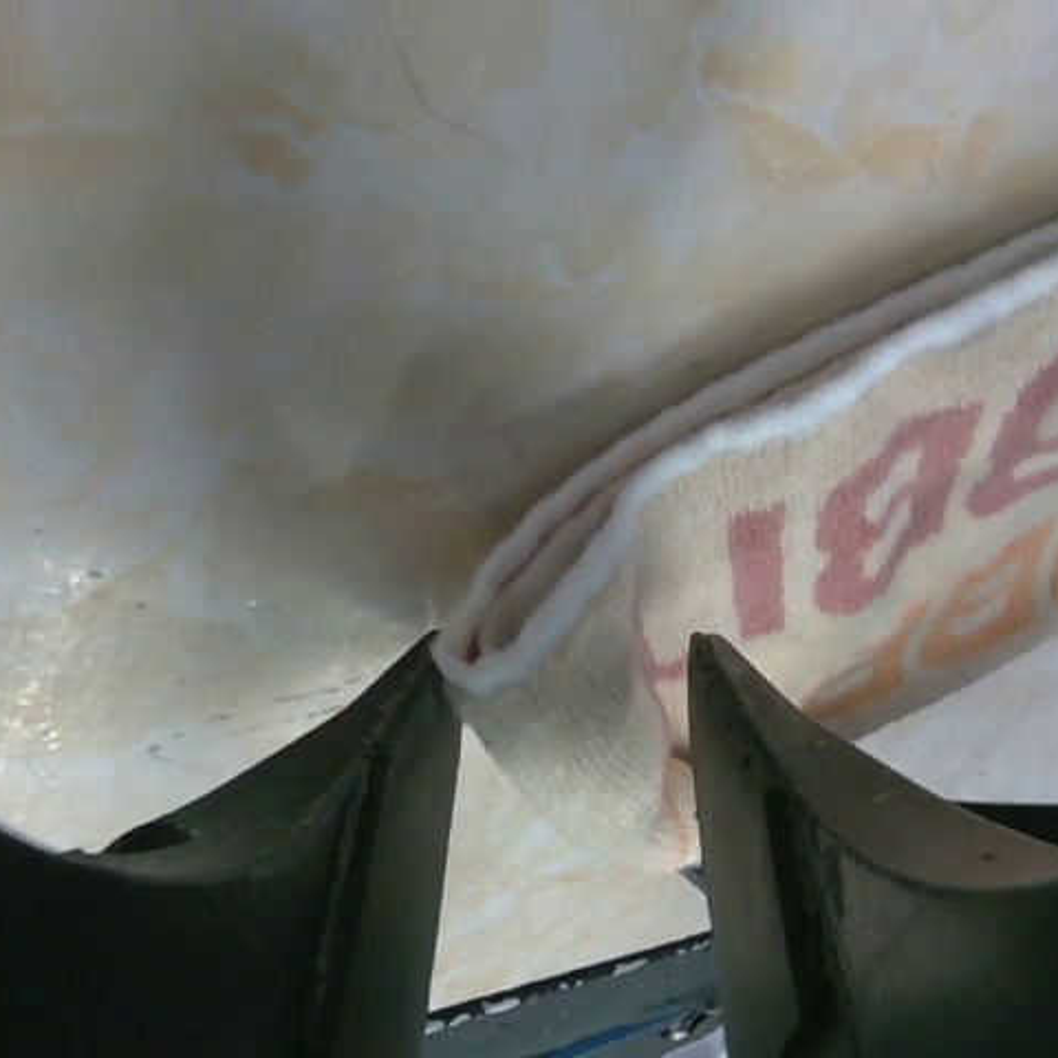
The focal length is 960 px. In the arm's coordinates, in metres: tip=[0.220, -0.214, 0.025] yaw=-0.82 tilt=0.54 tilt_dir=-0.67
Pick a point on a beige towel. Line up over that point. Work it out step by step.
Beige towel: at (966, 461)
Where the gripper would land: (571, 652)
Offset right in the image ≈ 0.086 m
Offset up in the image ≈ 0.002 m
Image right, in the arm's axes = (cos(yaw), sin(yaw)) = (cos(-0.82), sin(-0.82)) = (0.682, -0.731)
Image up, in the arm's axes = (-sin(yaw), cos(yaw)) = (0.731, 0.682)
Move = offset right × image right + offset up × image up = 0.086 × (0.682, -0.731) + 0.002 × (0.731, 0.682) = (0.060, -0.062) m
Goal = tip + move = (0.220, -0.214) + (0.060, -0.062) = (0.280, -0.276) m
Length of the move = √(0.060² + (-0.062)²) = 0.086 m
Lined up to begin with (within 0.02 m)? 0.086 ≥ 0.02, so no
